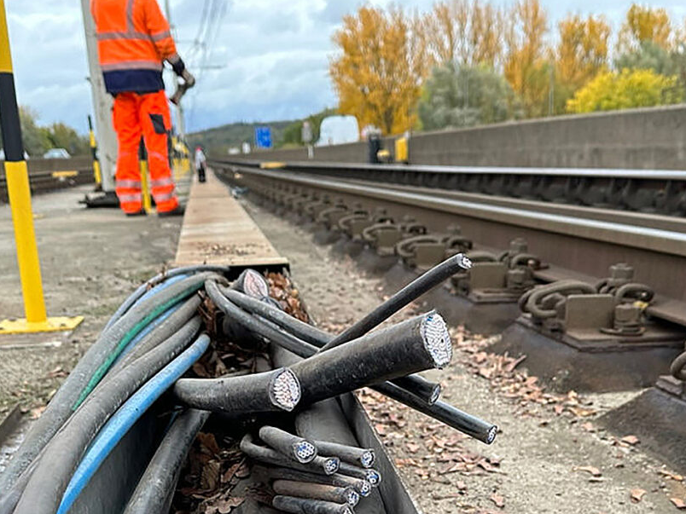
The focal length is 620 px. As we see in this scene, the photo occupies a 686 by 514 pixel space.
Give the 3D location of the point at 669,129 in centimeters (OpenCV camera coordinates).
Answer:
(416, -162, 814)

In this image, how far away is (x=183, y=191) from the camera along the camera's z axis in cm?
1462

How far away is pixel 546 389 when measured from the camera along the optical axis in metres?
2.69

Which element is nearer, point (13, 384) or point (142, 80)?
point (13, 384)

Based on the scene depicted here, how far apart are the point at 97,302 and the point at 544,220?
293 cm

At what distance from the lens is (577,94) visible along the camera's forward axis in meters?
42.2

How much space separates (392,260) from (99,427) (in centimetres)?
419

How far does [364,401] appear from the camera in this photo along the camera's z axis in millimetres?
2625

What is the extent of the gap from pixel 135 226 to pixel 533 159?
7.96 metres

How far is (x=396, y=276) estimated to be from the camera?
4.78 m

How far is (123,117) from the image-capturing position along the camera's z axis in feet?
21.9

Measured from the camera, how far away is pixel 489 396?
271cm

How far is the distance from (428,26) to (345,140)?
11.2 m

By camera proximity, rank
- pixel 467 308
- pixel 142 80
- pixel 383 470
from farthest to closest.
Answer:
pixel 142 80, pixel 467 308, pixel 383 470

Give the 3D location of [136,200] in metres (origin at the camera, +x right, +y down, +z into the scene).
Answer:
(-2.65, -0.72, 7.90)

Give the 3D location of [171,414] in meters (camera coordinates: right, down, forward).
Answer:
(-0.44, 0.41, 1.59)

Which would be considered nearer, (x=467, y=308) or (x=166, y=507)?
(x=166, y=507)

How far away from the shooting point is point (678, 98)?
103ft

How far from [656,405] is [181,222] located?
21.8ft

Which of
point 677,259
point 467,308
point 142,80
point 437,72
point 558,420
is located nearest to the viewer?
point 558,420

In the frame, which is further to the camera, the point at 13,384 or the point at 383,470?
the point at 13,384

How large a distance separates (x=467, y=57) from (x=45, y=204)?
4425 cm

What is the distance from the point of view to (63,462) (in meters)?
0.99
